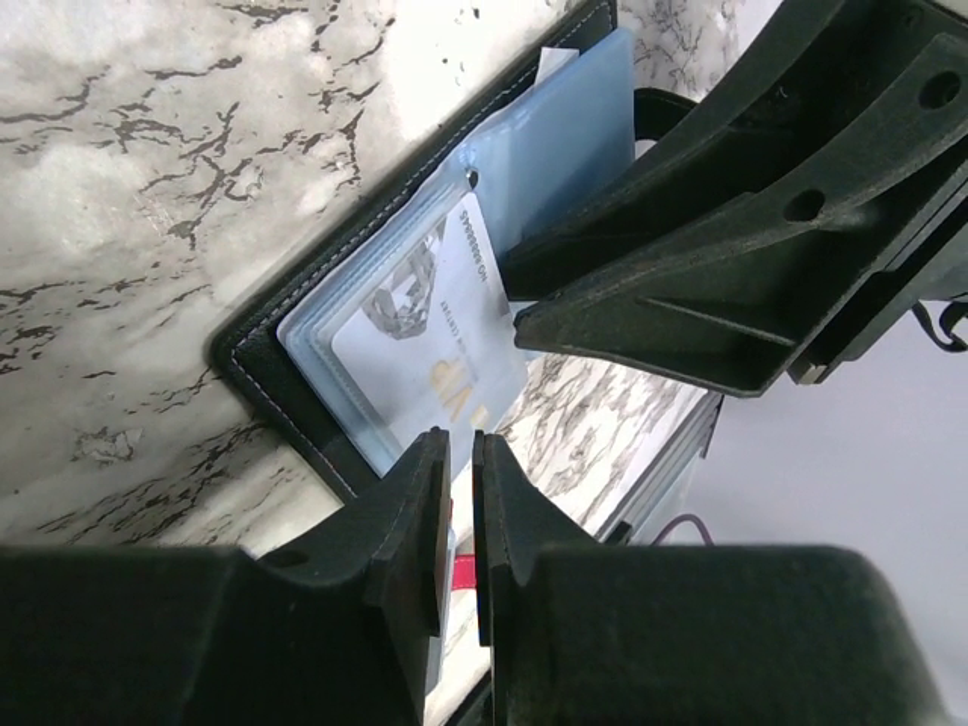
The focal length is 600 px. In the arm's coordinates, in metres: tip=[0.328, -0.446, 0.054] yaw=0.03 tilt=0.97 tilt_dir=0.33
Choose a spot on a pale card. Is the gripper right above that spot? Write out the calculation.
Pale card: at (431, 341)
Spot straight below the gripper: (395, 411)
Offset right in the image ≈ 0.014 m
Offset up in the image ≈ 0.015 m
Image right, in the arm's axes = (cos(yaw), sin(yaw)) = (cos(0.03), sin(0.03)) = (1.000, 0.030)
Image up, in the arm's axes = (-sin(yaw), cos(yaw)) = (-0.030, 1.000)
Move = offset right × image right + offset up × image up = 0.014 × (1.000, 0.030) + 0.015 × (-0.030, 1.000) = (0.014, 0.015) m
Target = tip + move = (0.328, -0.446) + (0.014, 0.015) = (0.342, -0.431) m
Distance to move = √(0.014² + 0.015²) = 0.021 m
Lined up (within 0.02 m)? 0.021 ≥ 0.02, so no
